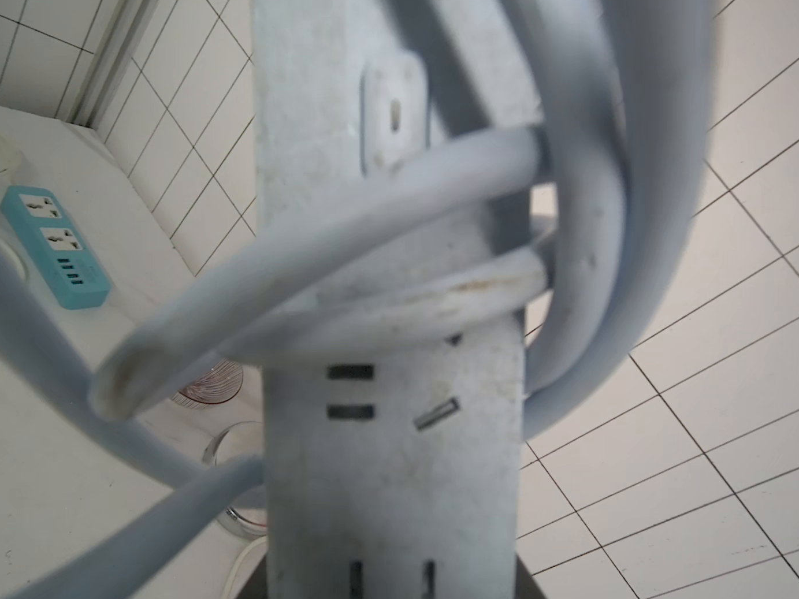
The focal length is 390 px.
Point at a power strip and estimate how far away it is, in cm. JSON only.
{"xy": [59, 253], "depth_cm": 46.7}
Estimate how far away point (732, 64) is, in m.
0.36
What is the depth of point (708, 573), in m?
0.44
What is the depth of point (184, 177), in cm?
64.2
